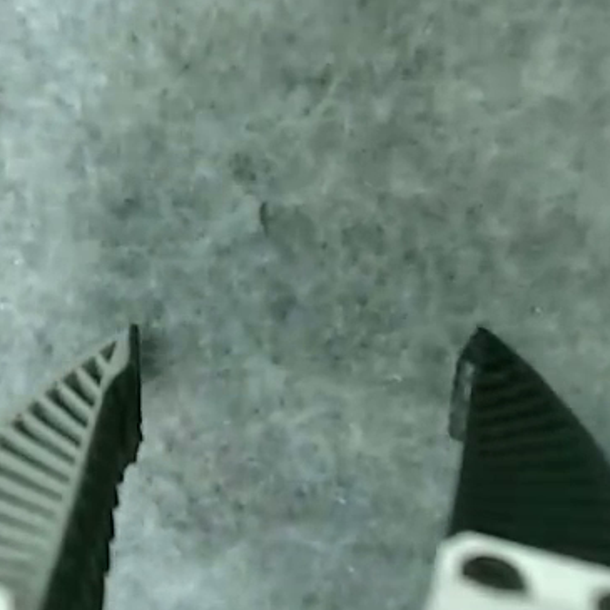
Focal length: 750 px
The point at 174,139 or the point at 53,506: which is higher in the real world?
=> the point at 53,506
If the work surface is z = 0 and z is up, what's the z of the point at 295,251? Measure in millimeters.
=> 0 mm
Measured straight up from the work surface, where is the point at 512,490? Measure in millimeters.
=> 38 mm
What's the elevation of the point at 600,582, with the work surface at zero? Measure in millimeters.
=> 52 mm
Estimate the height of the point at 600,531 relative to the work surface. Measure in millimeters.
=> 45 mm
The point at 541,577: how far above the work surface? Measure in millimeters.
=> 52 mm
